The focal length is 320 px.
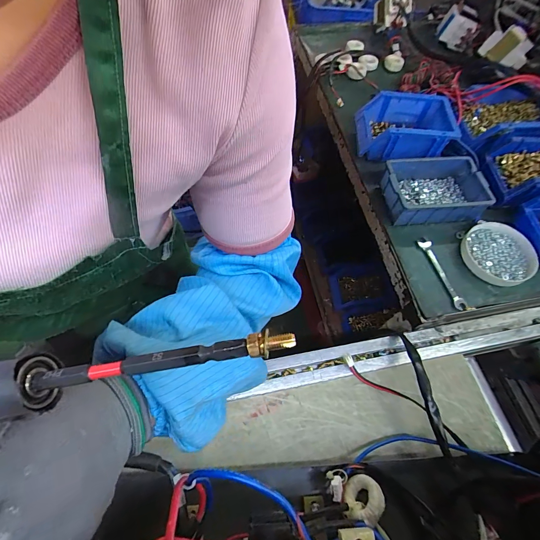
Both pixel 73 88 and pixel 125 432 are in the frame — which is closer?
pixel 73 88

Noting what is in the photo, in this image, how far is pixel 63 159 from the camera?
6.83 inches

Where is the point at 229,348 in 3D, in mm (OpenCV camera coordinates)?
(-13, 26, 108)

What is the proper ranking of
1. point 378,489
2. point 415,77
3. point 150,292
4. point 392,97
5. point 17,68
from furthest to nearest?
point 415,77
point 392,97
point 150,292
point 378,489
point 17,68

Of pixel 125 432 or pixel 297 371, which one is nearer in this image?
pixel 125 432

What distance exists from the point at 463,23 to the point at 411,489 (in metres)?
0.884

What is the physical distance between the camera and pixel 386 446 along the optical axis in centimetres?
39.4

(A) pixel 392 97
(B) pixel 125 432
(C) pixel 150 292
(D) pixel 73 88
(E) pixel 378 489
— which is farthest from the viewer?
(A) pixel 392 97

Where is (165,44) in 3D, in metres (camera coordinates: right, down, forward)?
(-0.052, -0.112, 0.160)

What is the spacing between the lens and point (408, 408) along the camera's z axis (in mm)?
413

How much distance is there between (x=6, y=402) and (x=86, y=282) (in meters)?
0.121

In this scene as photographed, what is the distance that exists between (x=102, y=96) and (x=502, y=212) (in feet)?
1.959

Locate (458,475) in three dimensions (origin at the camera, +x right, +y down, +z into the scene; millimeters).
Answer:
(206, 224, 352)

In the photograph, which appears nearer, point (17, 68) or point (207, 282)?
point (17, 68)

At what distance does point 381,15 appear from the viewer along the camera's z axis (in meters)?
0.754

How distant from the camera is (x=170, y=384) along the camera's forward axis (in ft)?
0.703

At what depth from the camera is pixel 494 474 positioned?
1.115 ft

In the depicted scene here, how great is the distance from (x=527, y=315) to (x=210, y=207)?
0.538 m

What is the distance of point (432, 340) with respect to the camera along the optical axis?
0.467 metres

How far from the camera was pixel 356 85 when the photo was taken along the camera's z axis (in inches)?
27.43

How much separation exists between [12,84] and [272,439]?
0.391 m

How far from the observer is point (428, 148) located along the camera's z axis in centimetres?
54.4

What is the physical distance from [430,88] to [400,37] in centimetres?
20.5
